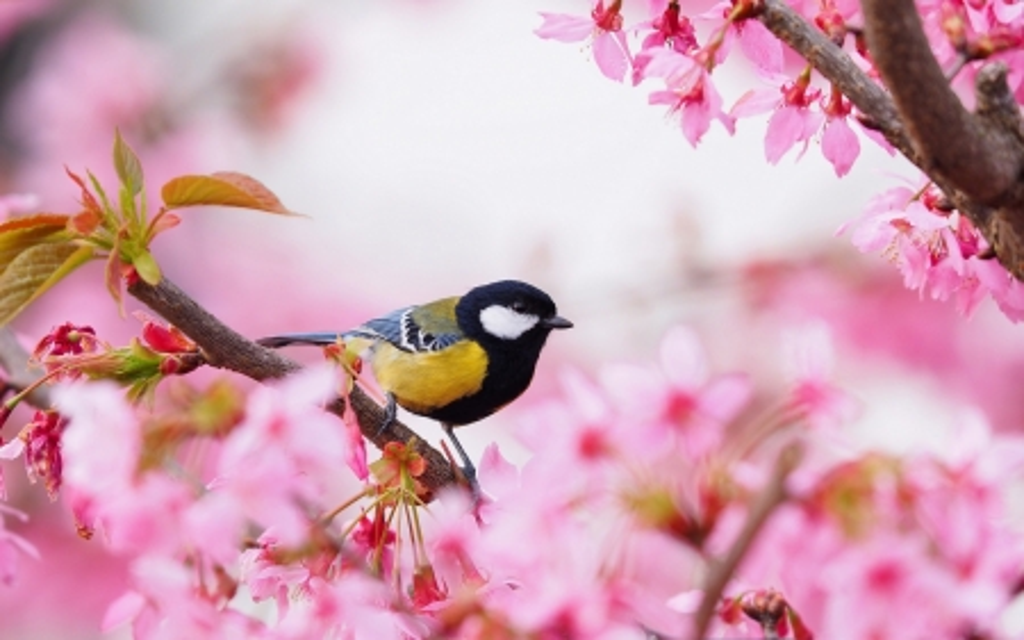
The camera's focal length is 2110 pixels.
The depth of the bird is 83.4 centimetres.
